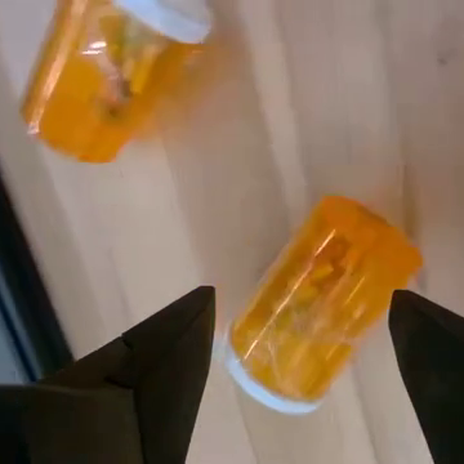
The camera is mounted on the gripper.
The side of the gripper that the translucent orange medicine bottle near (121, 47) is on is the left.
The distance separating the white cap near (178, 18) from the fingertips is 3.7 inches.
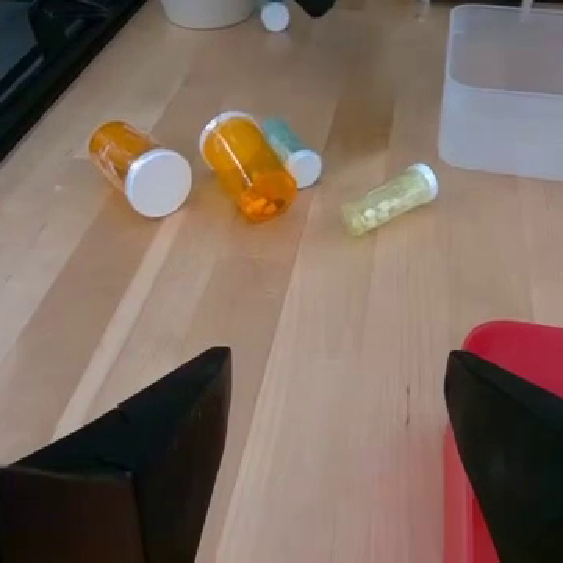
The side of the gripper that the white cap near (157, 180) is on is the left.
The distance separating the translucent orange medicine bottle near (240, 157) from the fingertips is 9.8 inches.
